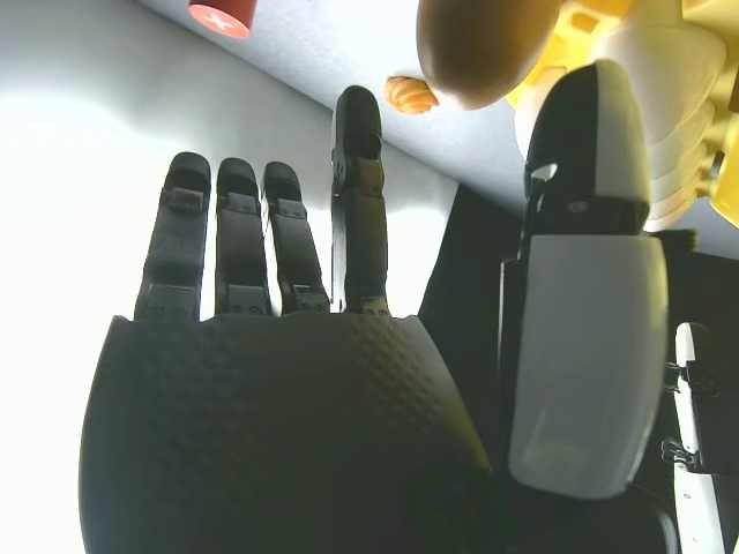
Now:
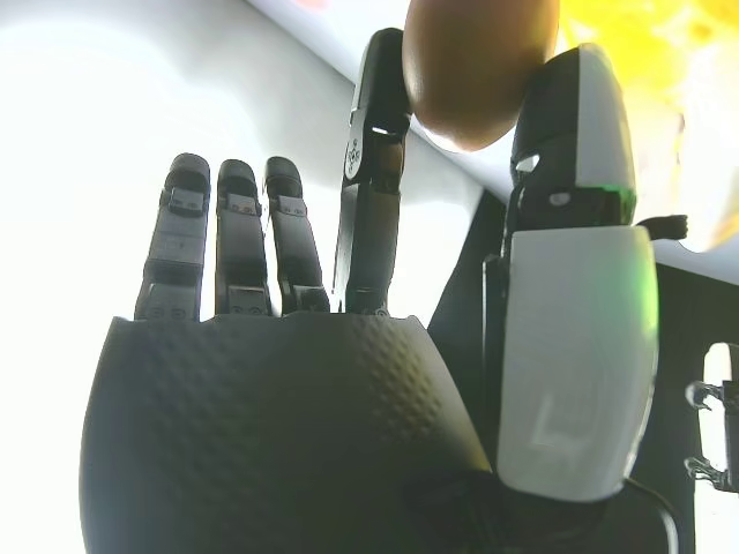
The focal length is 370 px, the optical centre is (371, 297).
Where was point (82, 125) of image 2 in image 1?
[44, 171]
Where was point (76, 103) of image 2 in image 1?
[36, 151]
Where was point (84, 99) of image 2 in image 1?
[43, 146]
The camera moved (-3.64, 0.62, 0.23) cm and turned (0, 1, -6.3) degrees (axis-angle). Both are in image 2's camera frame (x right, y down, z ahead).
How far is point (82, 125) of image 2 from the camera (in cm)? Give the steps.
Same point in image 1: (44, 171)
Lens distortion: too large to triangulate
Depth ≈ 34.4 cm
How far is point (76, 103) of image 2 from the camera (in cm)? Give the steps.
Same point in image 1: (36, 151)
Lens distortion: too large to triangulate
Depth ≈ 33.8 cm
